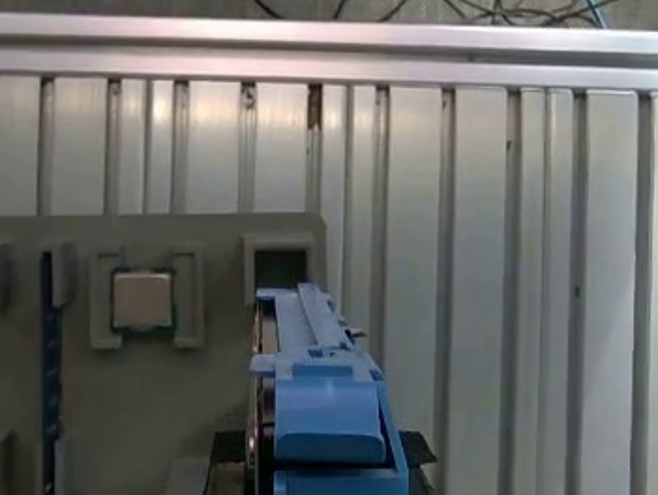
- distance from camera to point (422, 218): 18 inches
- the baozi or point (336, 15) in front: no baozi visible
